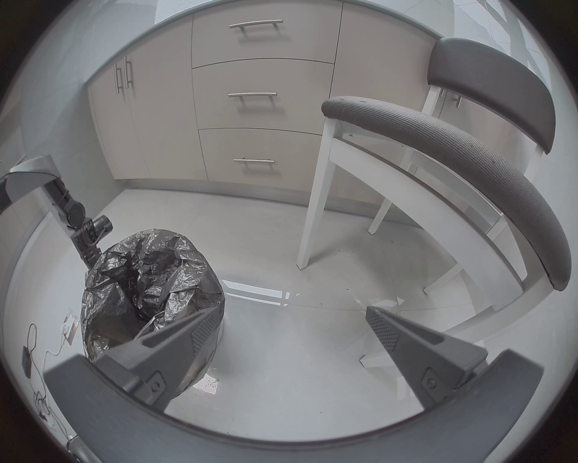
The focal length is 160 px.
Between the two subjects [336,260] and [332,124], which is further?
[336,260]

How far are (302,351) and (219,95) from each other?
2.571ft

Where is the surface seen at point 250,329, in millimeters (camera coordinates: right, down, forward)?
(-102, 251, 356)

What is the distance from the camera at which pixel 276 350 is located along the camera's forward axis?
32.6 centimetres

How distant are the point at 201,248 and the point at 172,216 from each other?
279 mm

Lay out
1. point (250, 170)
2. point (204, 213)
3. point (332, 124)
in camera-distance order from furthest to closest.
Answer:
point (204, 213), point (250, 170), point (332, 124)

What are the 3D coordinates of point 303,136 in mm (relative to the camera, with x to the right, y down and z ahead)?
(48, -312, 461)

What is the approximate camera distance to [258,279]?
46.0cm

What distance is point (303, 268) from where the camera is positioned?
49.2cm

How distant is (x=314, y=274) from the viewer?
48.7cm

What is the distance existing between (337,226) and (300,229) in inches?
6.56

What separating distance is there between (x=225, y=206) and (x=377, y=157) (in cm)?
65.6

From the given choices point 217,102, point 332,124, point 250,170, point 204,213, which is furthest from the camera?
point 204,213

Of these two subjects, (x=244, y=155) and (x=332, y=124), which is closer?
(x=332, y=124)

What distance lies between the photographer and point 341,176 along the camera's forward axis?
1.783 feet

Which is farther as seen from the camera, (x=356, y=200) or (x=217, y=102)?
(x=356, y=200)

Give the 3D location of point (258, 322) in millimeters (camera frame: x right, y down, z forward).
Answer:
(-80, 238, 370)

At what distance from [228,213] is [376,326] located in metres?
0.677

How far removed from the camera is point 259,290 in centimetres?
43.5

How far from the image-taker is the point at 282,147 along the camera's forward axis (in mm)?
499

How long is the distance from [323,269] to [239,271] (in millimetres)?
272

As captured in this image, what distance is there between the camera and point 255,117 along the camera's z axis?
430 mm

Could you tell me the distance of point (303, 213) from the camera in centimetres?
69.7
